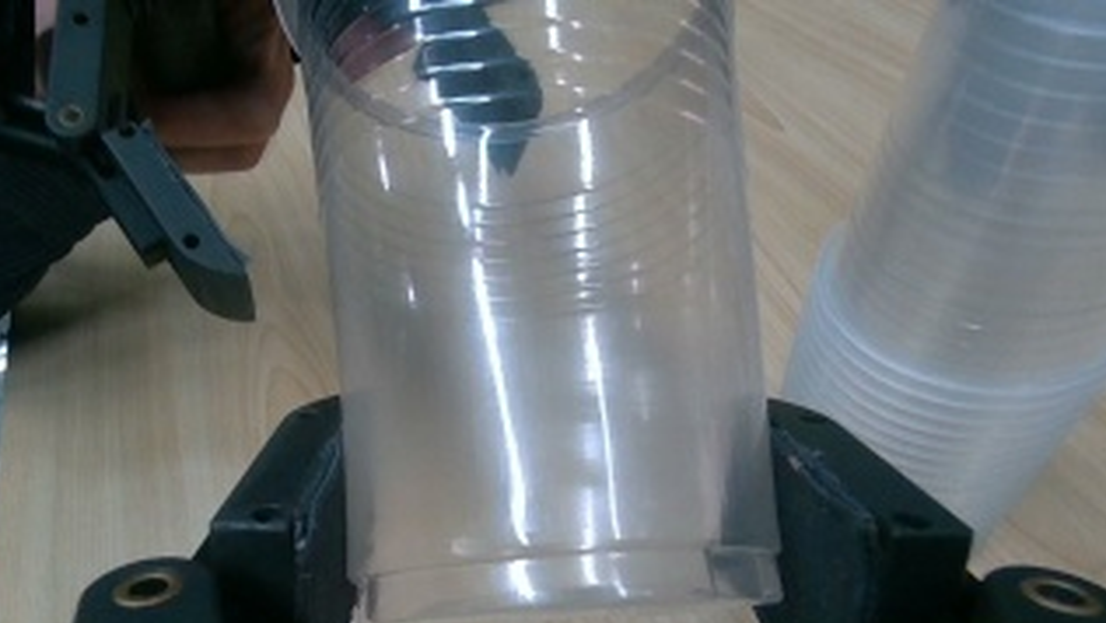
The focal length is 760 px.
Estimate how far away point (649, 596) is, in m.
0.07
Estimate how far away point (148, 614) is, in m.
0.06
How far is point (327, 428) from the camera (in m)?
0.09
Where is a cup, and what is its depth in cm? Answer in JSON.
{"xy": [540, 316], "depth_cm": 7.7}
